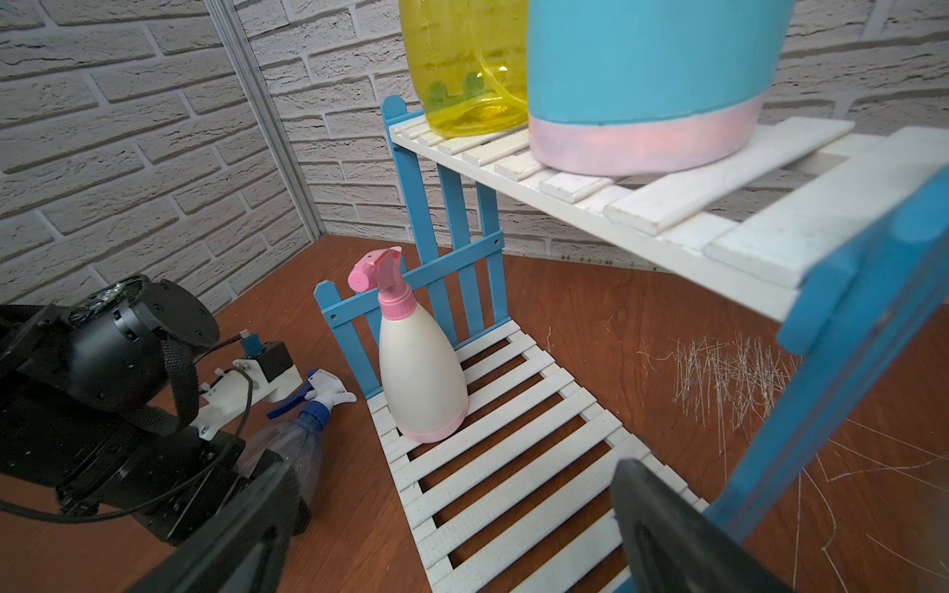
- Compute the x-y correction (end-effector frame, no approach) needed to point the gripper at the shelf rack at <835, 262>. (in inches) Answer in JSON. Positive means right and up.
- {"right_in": 2.9, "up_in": 2.5}
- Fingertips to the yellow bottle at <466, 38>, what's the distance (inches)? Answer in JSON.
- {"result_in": 7.5}
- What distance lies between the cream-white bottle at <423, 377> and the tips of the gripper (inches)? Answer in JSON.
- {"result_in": 8.8}
